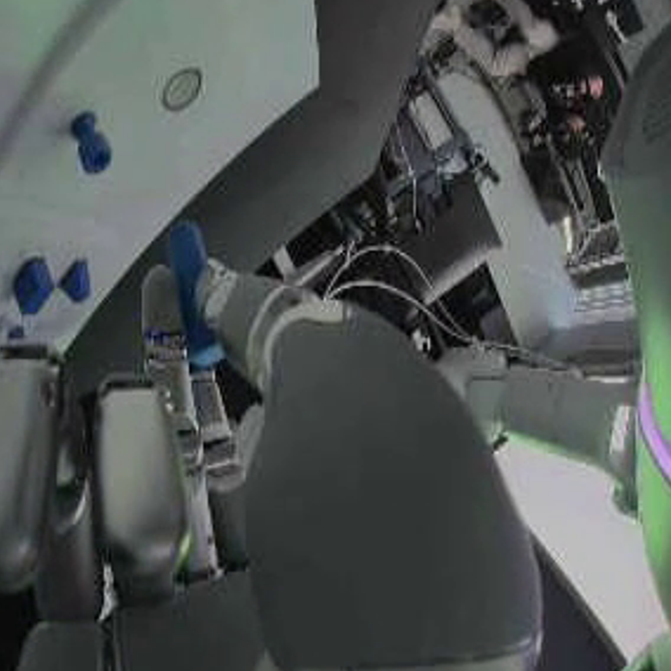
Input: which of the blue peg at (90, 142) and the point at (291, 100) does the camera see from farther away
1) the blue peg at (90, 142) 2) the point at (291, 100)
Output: 2)
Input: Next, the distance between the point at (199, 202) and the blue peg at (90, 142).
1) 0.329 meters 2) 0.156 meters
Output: 2)
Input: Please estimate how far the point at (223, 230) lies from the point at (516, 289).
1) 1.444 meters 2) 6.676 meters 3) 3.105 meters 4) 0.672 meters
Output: 3)
